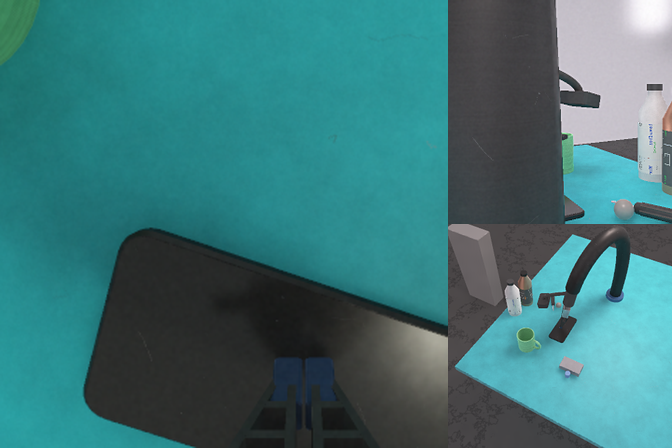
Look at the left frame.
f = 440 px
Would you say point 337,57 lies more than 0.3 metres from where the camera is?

no

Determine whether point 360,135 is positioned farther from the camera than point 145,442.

no

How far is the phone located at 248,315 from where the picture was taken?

The z-distance from the camera to the phone located at 248,315 is 0.150 metres.

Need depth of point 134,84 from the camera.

From the lens, point 134,84 is about 0.153 metres away.

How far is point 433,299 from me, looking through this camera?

The range from the camera to point 433,299 is 0.144 metres.

